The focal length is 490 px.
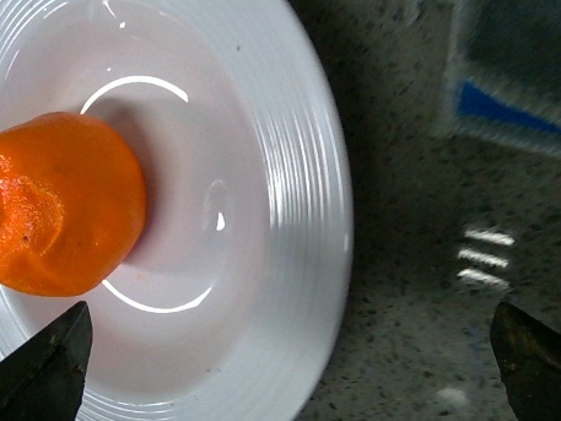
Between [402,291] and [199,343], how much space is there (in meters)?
0.077

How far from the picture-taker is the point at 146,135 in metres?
0.203

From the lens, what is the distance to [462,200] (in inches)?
6.01

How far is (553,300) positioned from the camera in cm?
14.5

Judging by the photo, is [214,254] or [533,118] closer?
[533,118]

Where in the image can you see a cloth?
(537,26)

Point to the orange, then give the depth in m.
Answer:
(50, 205), 0.163 m

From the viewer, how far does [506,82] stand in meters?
0.127

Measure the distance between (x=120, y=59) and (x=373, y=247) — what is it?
127 mm

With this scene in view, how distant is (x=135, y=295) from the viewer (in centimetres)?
21.5

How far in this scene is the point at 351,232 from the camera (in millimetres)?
136

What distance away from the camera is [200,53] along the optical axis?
0.166m

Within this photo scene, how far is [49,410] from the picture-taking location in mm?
80

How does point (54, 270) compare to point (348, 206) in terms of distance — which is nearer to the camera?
point (348, 206)

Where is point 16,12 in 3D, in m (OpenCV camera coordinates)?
(-0.112, -0.084, 0.196)

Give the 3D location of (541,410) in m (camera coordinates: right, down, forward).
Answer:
(0.046, 0.035, 0.090)

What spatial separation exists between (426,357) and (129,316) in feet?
0.410

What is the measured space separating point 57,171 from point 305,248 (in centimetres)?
9.1

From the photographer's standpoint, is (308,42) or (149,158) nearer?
(308,42)
